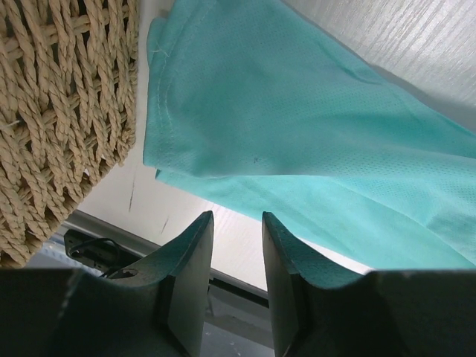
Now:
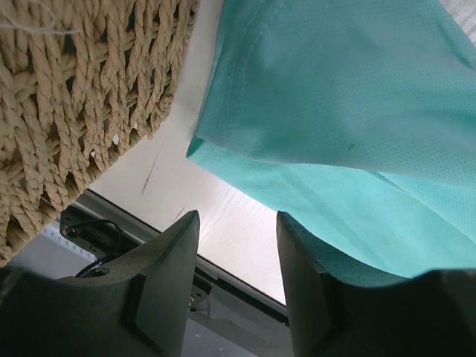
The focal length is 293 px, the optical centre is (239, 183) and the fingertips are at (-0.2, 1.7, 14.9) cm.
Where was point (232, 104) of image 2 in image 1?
[166, 136]
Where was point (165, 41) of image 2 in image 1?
[109, 91]
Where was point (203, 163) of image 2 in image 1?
[169, 182]
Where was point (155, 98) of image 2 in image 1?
[115, 134]
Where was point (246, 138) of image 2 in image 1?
[183, 162]
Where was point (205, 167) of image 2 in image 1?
[172, 185]
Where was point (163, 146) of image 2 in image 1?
[137, 168]
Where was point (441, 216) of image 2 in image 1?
[375, 200]
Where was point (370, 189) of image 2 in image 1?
[315, 183]
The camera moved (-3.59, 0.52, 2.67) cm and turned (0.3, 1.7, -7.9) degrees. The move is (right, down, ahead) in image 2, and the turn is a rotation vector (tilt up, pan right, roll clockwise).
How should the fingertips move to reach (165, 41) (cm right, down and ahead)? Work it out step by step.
In image 1: (109, 91)
Lens distortion: small
Corrected for the turn = (109, 91) rotated by (-0.3, -1.7, 7.9) degrees = (113, 74)
Shift in x = 113 - 165 = -52 px
Pixels from centre = 113 - 239 = -126 px
Depth = (focal length * move right - pixels from centre * move ahead) / shift = (293 * (-3.59) - (-126) * 2.67) / (-52) = (-1051.87 - (-336.42)) / (-52) = -715.45 / (-52) = 13.8 cm
Right of the camera = (x - centre x) * depth / focal length = (165 - 239) * 13.8 / 293 = -3.5 cm
Down from the camera = (y - centre y) * depth / focal length = (41 - 183) * 13.8 / 293 = -6.7 cm
From the fingertips = (right, down, depth) - fingertips = (-3.5, -6.7, 13.8) - (-0.2, 1.7, 14.9) = (-3.3, -8.4, -1.1) cm
Is that point where the fingertips would close? no
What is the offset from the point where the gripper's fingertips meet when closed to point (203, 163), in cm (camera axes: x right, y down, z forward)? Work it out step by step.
In image 1: (169, 182)
Lens distortion: small
Corrected for the turn = (169, 182) rotated by (-0.3, -1.7, 7.9) degrees = (160, 173)
Shift in x = 160 - 203 = -43 px
Pixels from centre = 160 - 239 = -79 px
Depth = (focal length * move right - pixels from centre * move ahead) / shift = (293 * (-3.59) - (-79) * 2.67) / (-43) = (-1051.87 - (-210.93)) / (-43) = -840.94 / (-43) = 19.6 cm
Right of the camera = (x - centre x) * depth / focal length = (203 - 239) * 19.6 / 293 = -2.4 cm
Down from the camera = (y - centre y) * depth / focal length = (163 - 183) * 19.6 / 293 = -1.3 cm
From the fingertips = (right, down, depth) - fingertips = (-2.4, -1.3, 19.6) - (-0.2, 1.7, 14.9) = (-2.2, -3.0, 4.7) cm
Is that point where the fingertips would close? no
